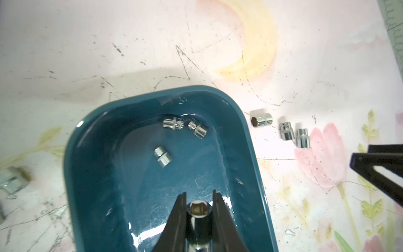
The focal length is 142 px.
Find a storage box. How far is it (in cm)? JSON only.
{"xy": [91, 174], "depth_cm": 13.6}
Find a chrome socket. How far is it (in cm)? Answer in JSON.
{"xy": [198, 212], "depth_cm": 7.9}
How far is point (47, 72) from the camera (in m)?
0.171
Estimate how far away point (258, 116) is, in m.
0.208
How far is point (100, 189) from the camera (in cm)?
14.5
